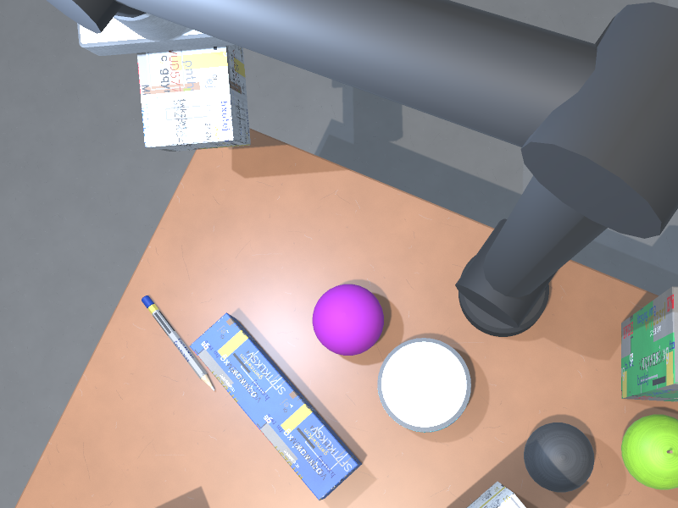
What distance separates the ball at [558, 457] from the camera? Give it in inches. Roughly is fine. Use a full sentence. The distance from the camera to the ball at [558, 457] is 29 in.
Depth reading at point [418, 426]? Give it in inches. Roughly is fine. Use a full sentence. Point [418, 426] appears at a camera distance of 31 in.
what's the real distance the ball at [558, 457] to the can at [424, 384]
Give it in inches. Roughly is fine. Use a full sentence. The direct distance between the ball at [558, 457] and the can at [424, 384] works out to 5 in.
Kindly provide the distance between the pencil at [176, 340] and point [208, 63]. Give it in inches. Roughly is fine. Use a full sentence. Taking depth into account, the pencil at [176, 340] and point [208, 63] are 12 in apart.
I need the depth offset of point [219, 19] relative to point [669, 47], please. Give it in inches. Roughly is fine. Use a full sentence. Measured from the camera, point [219, 19] sits behind point [669, 47] by 3 in.
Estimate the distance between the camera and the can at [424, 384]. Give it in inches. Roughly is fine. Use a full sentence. The camera is separated from the can at [424, 384] by 31 in.
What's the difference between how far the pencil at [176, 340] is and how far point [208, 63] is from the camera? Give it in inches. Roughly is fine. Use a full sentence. Relative to point [208, 63], the pencil at [176, 340] is further back by 8 in.
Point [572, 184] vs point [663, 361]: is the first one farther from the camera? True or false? false
